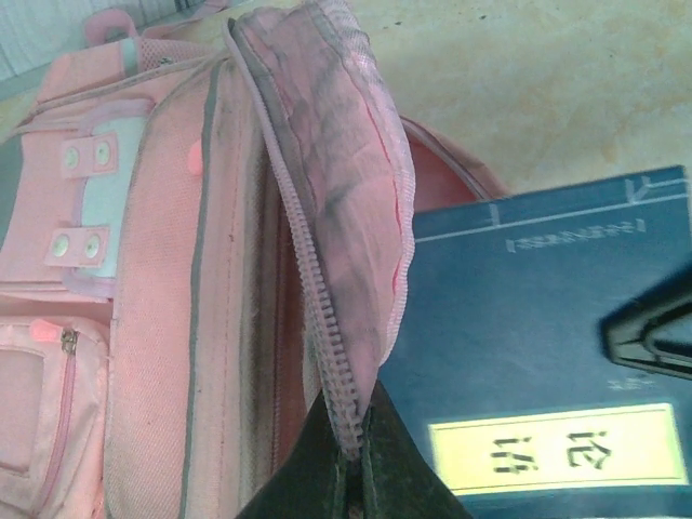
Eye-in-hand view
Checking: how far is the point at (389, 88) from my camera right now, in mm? 375 mm
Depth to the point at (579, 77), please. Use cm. 37.6 cm
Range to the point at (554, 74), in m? 0.376 m
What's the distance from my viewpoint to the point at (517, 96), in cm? 37.3 cm
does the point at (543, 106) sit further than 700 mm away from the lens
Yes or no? no
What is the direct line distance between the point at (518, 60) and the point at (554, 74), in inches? 1.3 in
